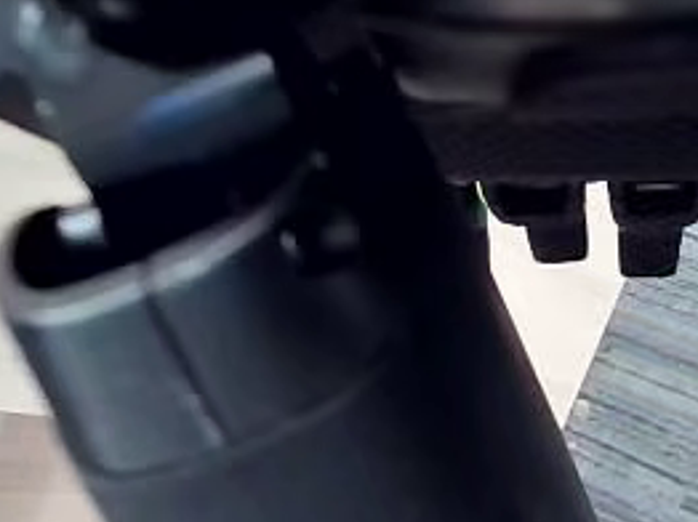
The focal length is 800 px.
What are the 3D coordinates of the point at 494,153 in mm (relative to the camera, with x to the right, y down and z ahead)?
(12, -9, 69)

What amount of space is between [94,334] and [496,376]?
26mm

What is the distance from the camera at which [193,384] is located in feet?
0.169

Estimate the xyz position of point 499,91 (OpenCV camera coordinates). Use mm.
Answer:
(11, -12, 58)

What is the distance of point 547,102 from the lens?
59 mm

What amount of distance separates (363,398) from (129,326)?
0.014 m

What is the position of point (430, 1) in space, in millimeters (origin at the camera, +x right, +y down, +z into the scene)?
(5, -16, 53)

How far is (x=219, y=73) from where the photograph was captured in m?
0.055

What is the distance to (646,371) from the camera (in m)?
0.612

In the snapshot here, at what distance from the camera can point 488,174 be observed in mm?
74

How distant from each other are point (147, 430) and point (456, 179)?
37mm

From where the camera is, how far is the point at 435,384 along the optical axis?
0.177ft

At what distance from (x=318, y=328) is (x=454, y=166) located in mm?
27

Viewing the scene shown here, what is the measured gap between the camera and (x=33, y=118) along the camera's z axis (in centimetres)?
5.9

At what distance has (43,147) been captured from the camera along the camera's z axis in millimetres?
290

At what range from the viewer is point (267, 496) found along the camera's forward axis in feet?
0.172
